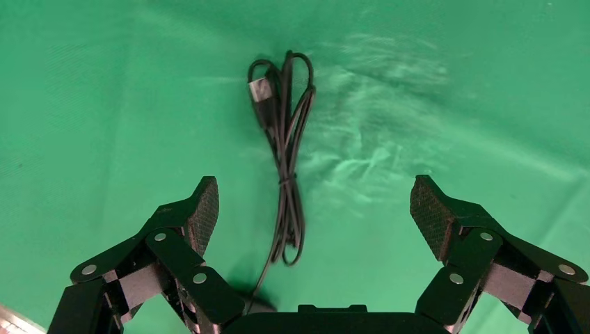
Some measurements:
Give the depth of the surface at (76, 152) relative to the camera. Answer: 22.9 centimeters
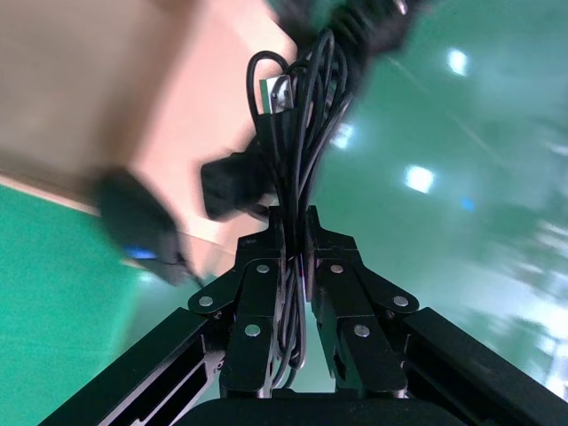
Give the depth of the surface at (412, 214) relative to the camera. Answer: 79.1 centimeters
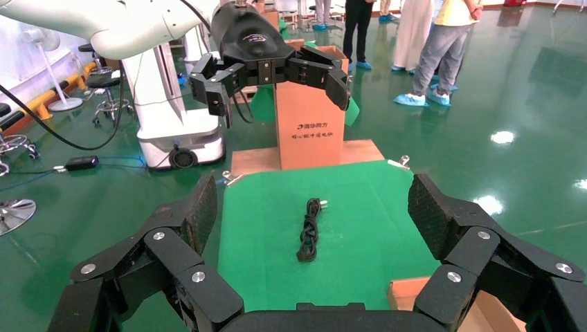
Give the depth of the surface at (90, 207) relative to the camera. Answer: 188.1 centimeters
